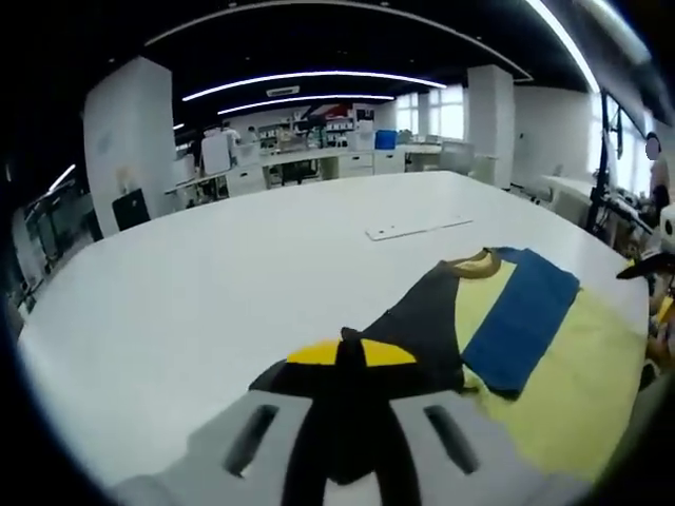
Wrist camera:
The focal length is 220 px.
(1) Please report the distance between the lens and the point at (521, 300).
Solution: 0.25 metres
(2) need distance the point at (521, 300) to the point at (495, 365)
Solution: 0.13 metres
(3) does the camera sit more than 3 metres from the point at (210, 153)
Answer yes or no.
Solution: no
(4) What is the depth value of the point at (310, 70)?
Solution: 3.57 metres
(5) Give me the direct distance from the point at (310, 70) to the point at (229, 81).
Solution: 1.77 metres
(6) Along the viewing direction, how far away is the point at (229, 81)?
Solution: 3.21 metres
(7) Check whether the point at (182, 384) lies at a greater depth than the point at (388, 139). Answer yes or no.
Solution: no
